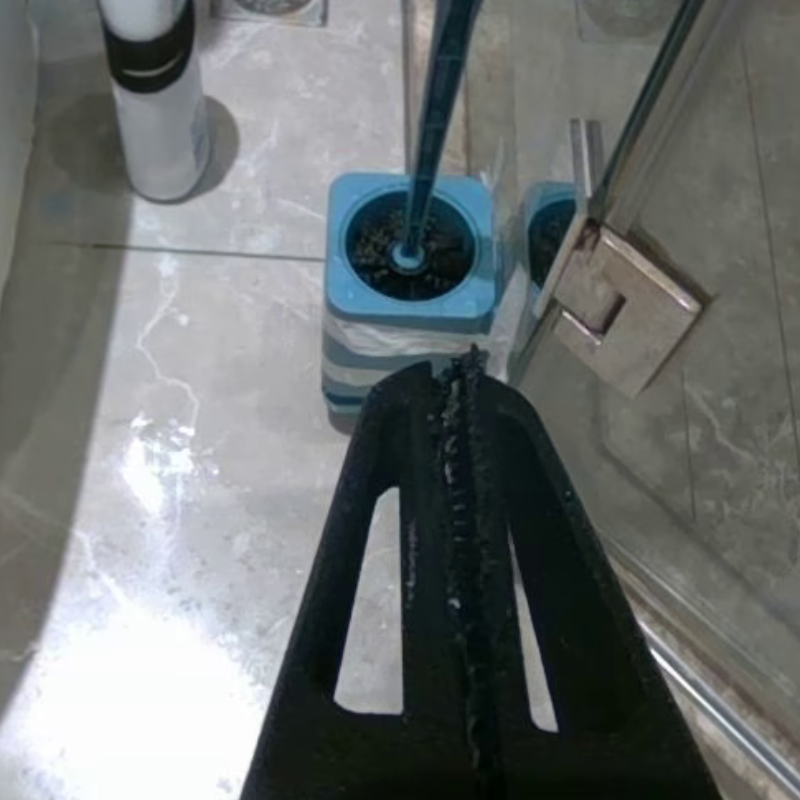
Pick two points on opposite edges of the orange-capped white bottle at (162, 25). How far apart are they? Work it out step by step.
Real size ≈ 6.4 cm
Opposite edges: (102, 34), (197, 21)
Apparent size = √((197 − 102)² + (34 − 21)²) = 96 px
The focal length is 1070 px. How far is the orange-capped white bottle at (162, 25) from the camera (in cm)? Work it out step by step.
Distance from the camera = focal length × real size ÷ apparent size = 1070 × 6.4 ÷ 96 = 71.3 cm
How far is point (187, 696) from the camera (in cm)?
69.8
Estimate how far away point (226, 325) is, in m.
0.801
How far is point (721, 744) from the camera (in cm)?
65.3
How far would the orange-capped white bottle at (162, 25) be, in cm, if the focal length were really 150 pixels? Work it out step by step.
Distance from the camera = focal length × real size ÷ apparent size = 150 × 6.4 ÷ 96 = 10.0 cm
